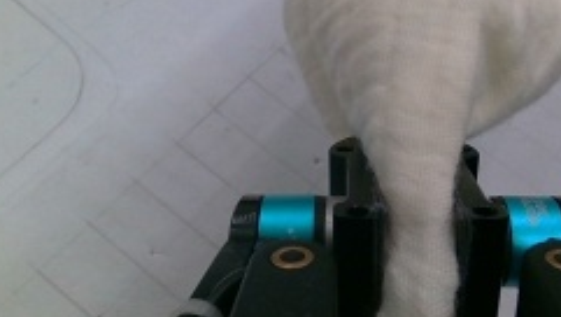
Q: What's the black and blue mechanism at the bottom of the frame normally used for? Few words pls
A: gripping and holding objects
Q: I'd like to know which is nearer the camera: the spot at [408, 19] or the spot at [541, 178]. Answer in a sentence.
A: Of the spot at [408, 19] and the spot at [541, 178], the lower depth value goes to the spot at [408, 19].
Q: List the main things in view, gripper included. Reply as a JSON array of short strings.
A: ["cream cloth item", "black gripper with blue parts", "pale surface with grid lines"]
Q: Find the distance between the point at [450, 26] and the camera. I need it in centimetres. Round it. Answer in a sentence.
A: The photo places the point at [450, 26] at a depth of 9 cm.
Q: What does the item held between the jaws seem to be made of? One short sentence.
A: It seems to be made of soft woven or knit fabric.
